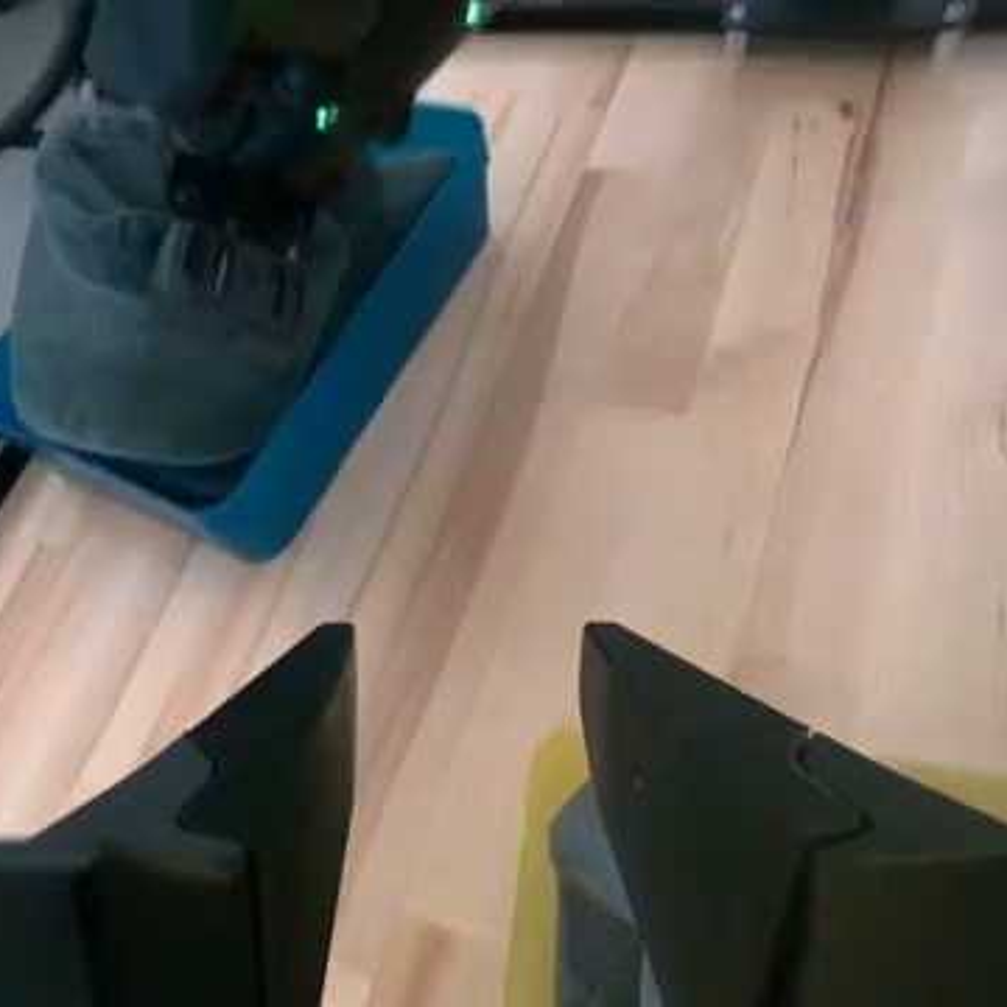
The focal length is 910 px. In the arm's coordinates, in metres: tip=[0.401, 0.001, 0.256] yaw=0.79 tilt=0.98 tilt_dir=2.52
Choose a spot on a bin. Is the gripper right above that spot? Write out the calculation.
Bin: at (325, 420)
Spot straight below the gripper: (594, 980)
Error right in the picture ≈ -0.091 m
Error up in the picture ≈ 0.232 m
Picture right, in the arm's axes = (cos(yaw), sin(yaw)) = (cos(0.79), sin(0.79)) = (0.704, 0.710)
Picture up, in the arm's axes = (-sin(yaw), cos(yaw)) = (-0.710, 0.704)
Move = error right · picture right + error up · picture up = -0.091 · (0.704, 0.710) + 0.232 · (-0.710, 0.704) = (-0.229, 0.099) m
Target = tip + move = (0.401, 0.001) + (-0.229, 0.099) = (0.172, 0.100) m
Length of the move = √((-0.229)² + 0.099²) = 0.249 m
Lined up (within 0.02 m)? 0.249 ≥ 0.02, so no
